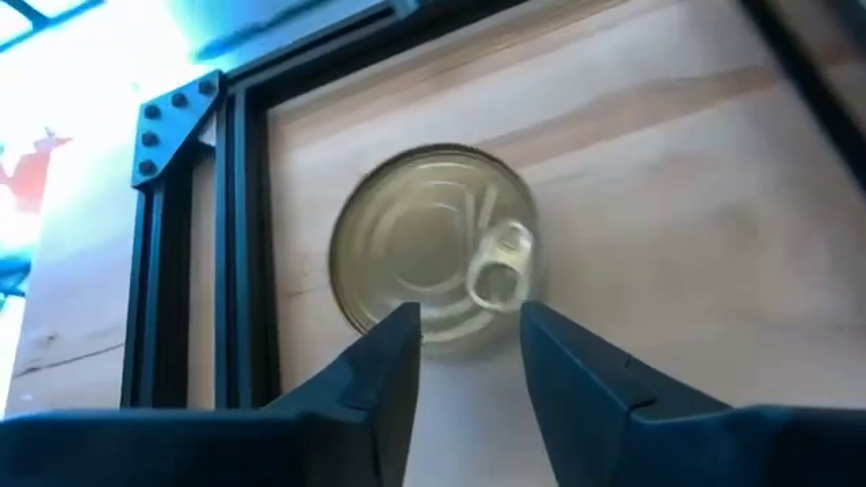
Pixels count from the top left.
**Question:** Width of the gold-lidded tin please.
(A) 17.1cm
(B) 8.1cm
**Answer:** B

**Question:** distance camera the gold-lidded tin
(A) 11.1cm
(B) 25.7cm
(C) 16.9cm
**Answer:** C

